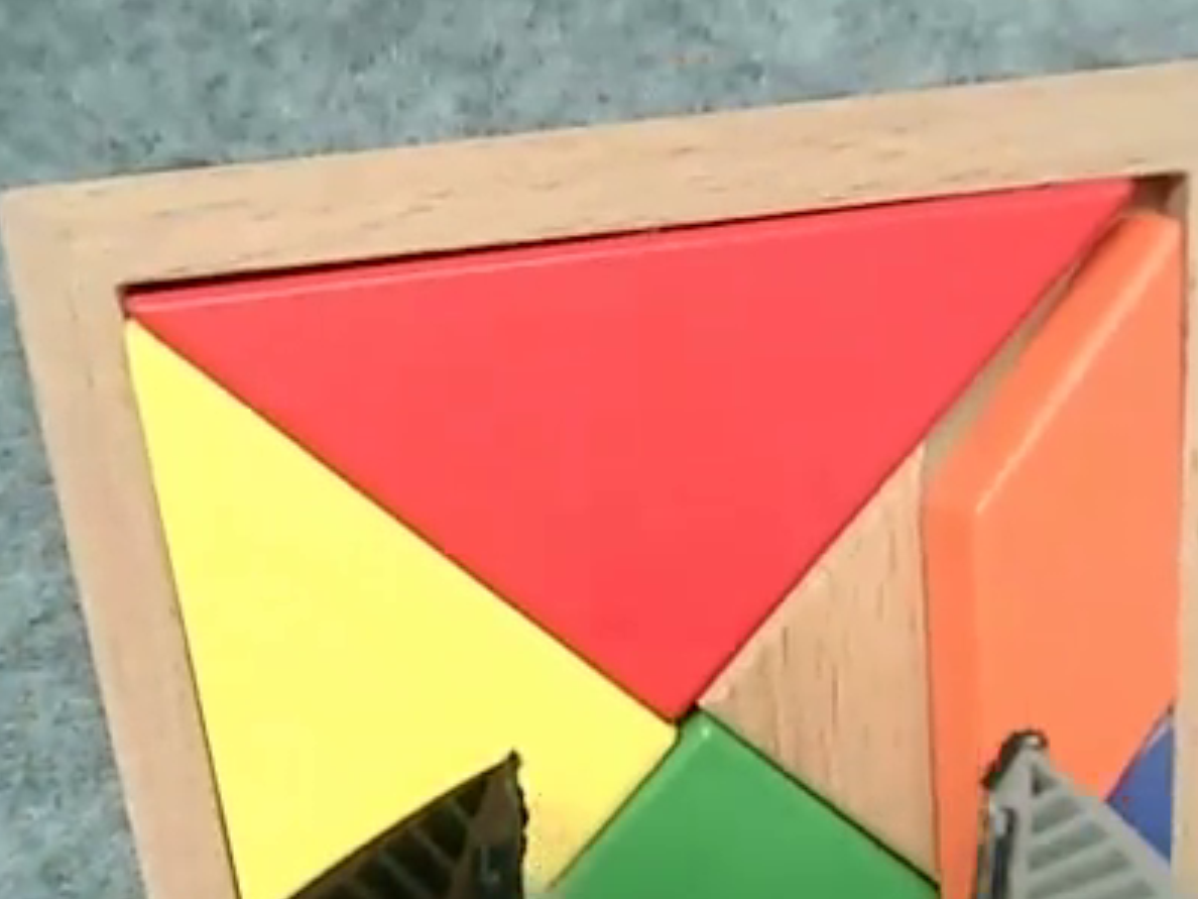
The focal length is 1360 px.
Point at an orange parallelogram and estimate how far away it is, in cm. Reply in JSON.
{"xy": [1057, 540], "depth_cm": 13.6}
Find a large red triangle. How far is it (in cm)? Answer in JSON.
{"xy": [636, 425], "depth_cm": 13.2}
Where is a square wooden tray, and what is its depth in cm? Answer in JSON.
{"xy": [131, 579], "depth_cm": 13.7}
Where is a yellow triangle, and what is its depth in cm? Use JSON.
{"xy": [334, 664], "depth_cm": 14.0}
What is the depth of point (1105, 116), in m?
0.126
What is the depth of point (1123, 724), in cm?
14.2
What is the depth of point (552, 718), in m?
0.141
